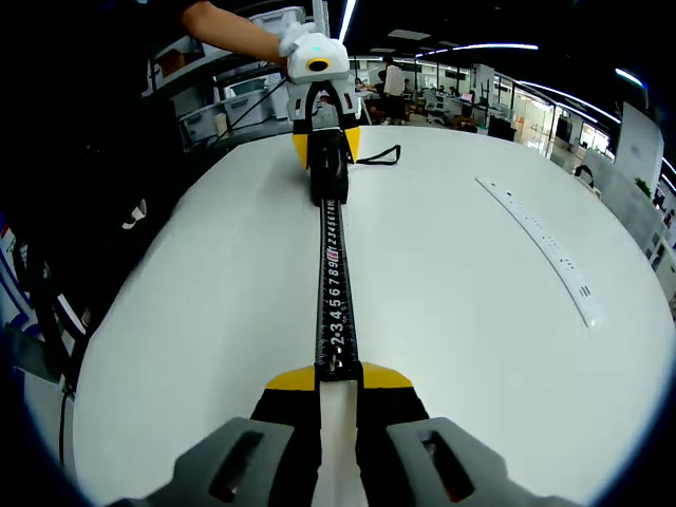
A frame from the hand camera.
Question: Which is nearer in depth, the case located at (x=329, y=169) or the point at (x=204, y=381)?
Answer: the point at (x=204, y=381)

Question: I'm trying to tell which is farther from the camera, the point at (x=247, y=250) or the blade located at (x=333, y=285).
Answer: the point at (x=247, y=250)

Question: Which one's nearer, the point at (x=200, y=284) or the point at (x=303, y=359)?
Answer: the point at (x=303, y=359)

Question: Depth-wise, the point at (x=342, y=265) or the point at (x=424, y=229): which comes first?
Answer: the point at (x=342, y=265)

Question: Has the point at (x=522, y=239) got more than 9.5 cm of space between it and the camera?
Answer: yep

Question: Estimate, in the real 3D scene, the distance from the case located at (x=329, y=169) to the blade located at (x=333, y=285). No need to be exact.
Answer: approximately 14 cm

